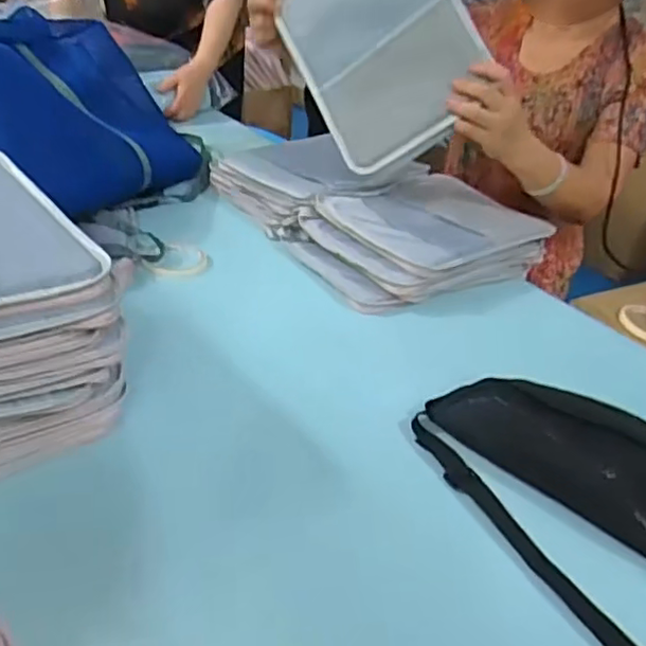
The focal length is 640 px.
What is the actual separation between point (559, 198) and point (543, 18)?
0.30 meters

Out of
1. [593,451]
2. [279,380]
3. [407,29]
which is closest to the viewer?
[593,451]

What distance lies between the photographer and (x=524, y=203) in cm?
112.8

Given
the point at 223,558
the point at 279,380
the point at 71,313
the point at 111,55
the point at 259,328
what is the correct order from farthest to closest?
the point at 111,55 → the point at 259,328 → the point at 279,380 → the point at 223,558 → the point at 71,313

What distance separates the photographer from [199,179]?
102.4 cm

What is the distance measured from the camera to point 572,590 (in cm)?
50.7

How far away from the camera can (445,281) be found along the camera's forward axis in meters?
0.86

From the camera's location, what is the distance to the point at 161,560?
0.49m

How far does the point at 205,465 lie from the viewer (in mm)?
576

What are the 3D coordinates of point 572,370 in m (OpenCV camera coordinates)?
(0.288, 0.057, 0.789)

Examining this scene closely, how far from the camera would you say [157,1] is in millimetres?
1366

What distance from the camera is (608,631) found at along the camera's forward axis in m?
0.48

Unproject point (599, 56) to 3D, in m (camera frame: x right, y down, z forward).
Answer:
(0.426, -0.414, 1.082)

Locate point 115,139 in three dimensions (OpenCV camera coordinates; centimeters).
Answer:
(-28.7, -25.3, 87.1)

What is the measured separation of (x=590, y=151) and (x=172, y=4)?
2.926 feet

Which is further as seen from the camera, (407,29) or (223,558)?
(407,29)

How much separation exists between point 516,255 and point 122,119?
0.65 metres

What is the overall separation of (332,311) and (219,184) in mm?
360

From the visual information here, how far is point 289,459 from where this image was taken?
0.59 m

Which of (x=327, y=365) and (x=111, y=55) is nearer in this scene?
(x=327, y=365)

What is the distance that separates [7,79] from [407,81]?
51.8cm

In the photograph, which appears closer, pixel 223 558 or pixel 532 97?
pixel 223 558

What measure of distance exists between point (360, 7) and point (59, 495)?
73.1cm
